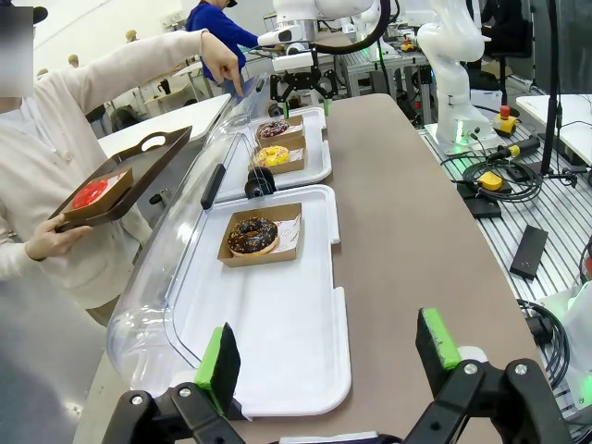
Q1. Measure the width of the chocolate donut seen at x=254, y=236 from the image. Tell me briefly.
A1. It's about 92 millimetres across.

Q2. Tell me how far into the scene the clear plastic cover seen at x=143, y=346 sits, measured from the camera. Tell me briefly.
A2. 289 millimetres, roughly.

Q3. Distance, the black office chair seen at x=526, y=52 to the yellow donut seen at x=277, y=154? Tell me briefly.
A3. The distance is about 2873 millimetres.

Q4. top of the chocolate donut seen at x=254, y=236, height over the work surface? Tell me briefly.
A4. It reaches 32 millimetres.

